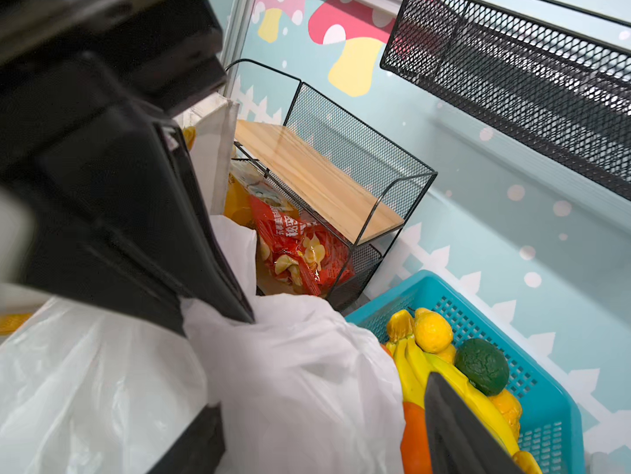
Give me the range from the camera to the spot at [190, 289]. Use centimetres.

8.7 cm

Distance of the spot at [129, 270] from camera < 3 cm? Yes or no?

no

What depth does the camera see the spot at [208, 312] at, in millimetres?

90 mm

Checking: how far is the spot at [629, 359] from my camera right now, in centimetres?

35.2 cm

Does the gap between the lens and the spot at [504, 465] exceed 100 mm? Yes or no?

no

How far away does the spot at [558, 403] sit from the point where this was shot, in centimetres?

38.4 cm

